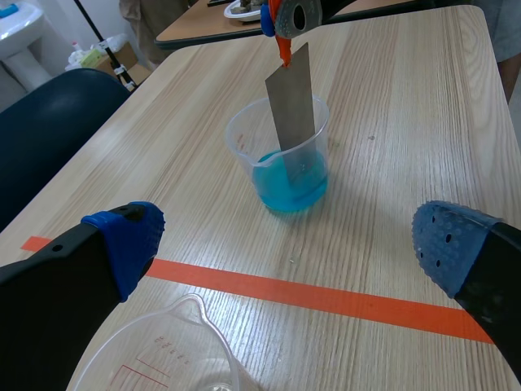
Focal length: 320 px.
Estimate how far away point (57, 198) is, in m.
0.457
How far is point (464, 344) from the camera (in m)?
0.208
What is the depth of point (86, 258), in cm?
7.9
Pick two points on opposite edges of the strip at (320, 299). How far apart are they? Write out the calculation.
Physical size ≈ 1.8 cm
Endpoints: (319, 309), (323, 287)
Size in pixels = sqrt((323 - 319)^2 + (309 - 287)^2) = 22 px
